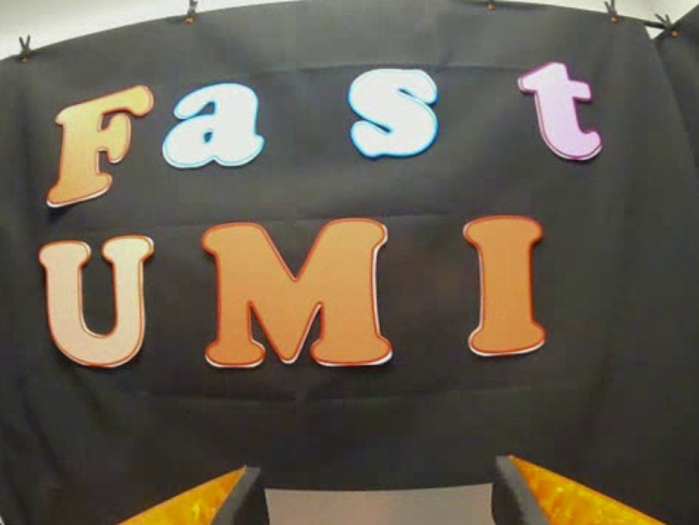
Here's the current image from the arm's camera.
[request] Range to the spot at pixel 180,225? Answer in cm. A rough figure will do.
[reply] 96
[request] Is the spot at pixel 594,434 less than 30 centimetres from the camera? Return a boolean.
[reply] false
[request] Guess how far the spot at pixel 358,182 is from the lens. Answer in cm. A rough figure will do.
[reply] 95
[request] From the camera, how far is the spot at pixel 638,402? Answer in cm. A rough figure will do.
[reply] 84
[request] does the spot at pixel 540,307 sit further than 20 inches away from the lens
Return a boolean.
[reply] true
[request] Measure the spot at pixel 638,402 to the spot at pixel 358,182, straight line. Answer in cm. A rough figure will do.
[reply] 81
